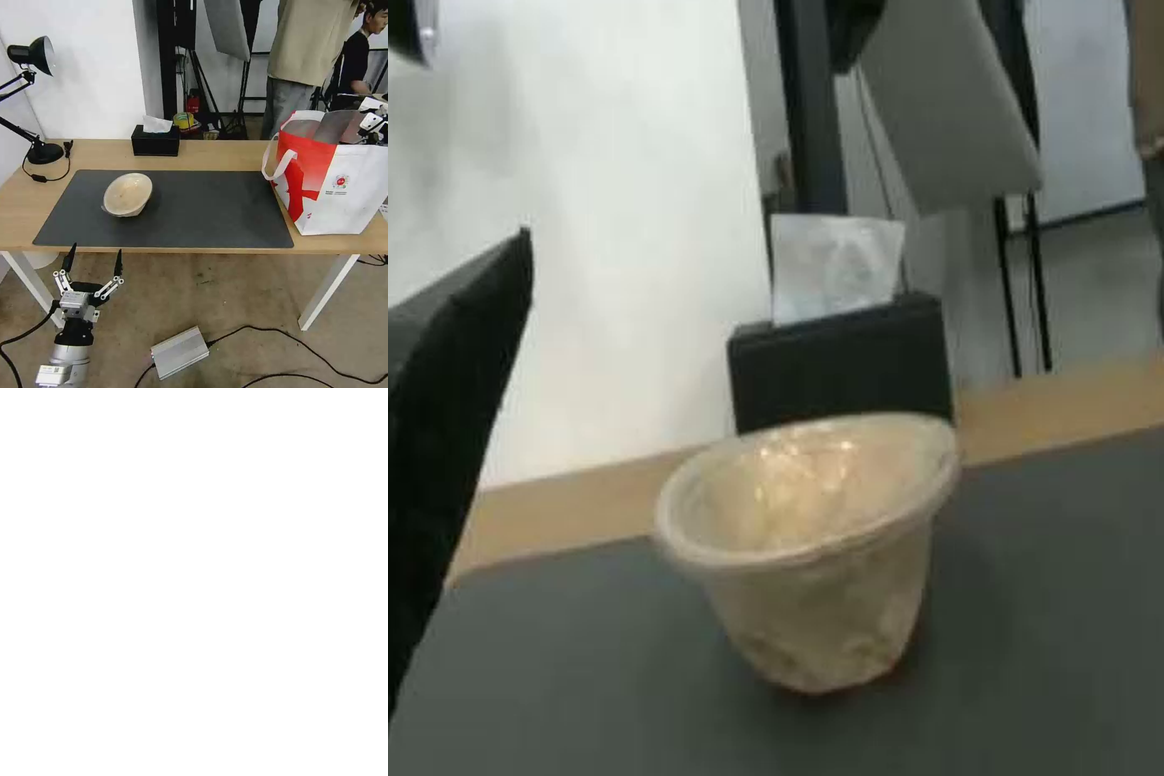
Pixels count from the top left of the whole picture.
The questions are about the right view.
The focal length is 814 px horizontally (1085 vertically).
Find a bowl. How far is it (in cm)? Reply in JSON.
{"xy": [807, 548], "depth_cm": 31.2}
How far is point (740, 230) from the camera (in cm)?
90.7
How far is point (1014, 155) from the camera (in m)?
1.862
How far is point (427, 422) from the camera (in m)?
0.103
